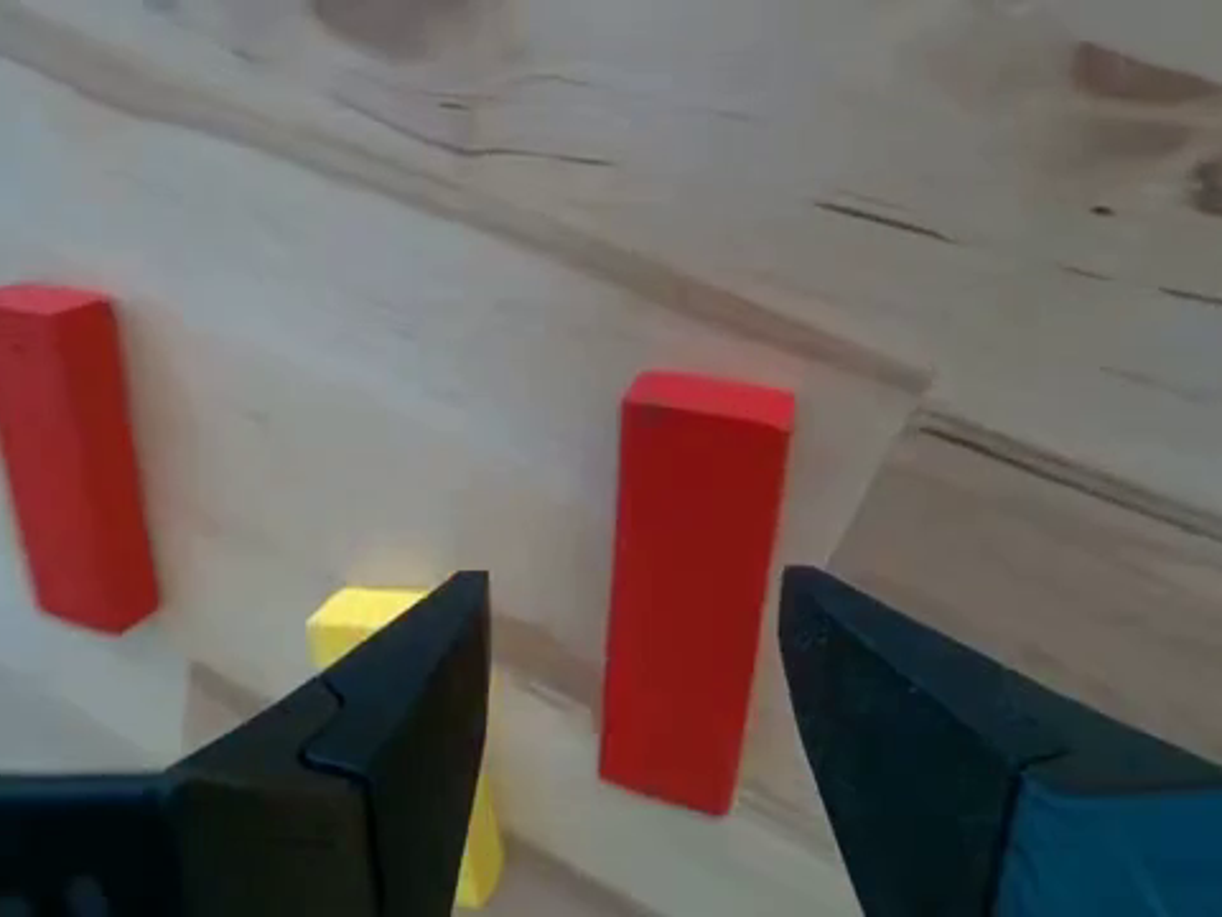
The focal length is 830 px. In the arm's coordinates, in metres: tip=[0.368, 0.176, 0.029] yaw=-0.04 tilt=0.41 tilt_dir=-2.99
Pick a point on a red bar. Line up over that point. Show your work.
Red bar: at (688, 592)
Spot straight below the gripper: (695, 519)
Offset right in the picture ≈ 0.000 m
Offset up in the picture ≈ -0.014 m
Picture right, in the arm's axes = (cos(yaw), sin(yaw)) = (cos(-0.04), sin(-0.04)) = (0.999, -0.040)
Picture up, in the arm's axes = (-sin(yaw), cos(yaw)) = (0.040, 0.999)
Move = offset right · picture right + offset up · picture up = 0.000 · (0.999, -0.040) + (-0.014) · (0.040, 0.999) = (-0.001, -0.014) m
Goal = tip + move = (0.368, 0.176) + (-0.001, -0.014) = (0.367, 0.162) m
Length of the move = √((-0.001)² + (-0.014)²) = 0.014 m
Lined up before moving (within 0.02 m)? 0.014 < 0.02, so yes
